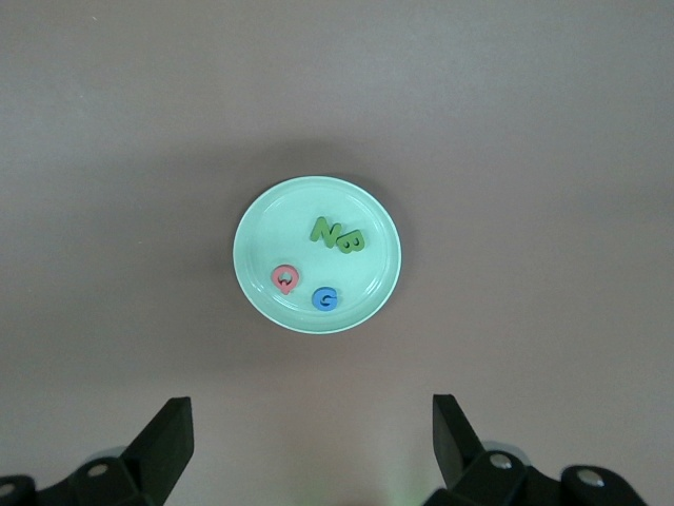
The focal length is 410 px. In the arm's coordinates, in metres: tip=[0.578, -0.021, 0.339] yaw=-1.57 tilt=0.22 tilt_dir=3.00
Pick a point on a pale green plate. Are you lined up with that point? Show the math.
Pale green plate: pixel (275, 229)
Spot straight below the gripper: (335, 212)
Gap right in the image ≈ -0.073 m
Gap up in the image ≈ -0.020 m
Image right, in the arm's axes = (cos(yaw), sin(yaw)) = (cos(-1.57), sin(-1.57)) = (0.001, -1.000)
Image up, in the arm's axes = (-sin(yaw), cos(yaw)) = (1.000, 0.001)
Move = gap right × image right + gap up × image up = -0.073 × (0.001, -1.000) + (-0.020) × (1.000, 0.001) = (-0.020, 0.073) m
Goal = tip + move = (0.578, -0.021) + (-0.020, 0.073) = (0.558, 0.052) m
Length of the move = √((-0.020)² + 0.073²) = 0.076 m
Lined up (within 0.02 m)? 0.076 ≥ 0.02, so no
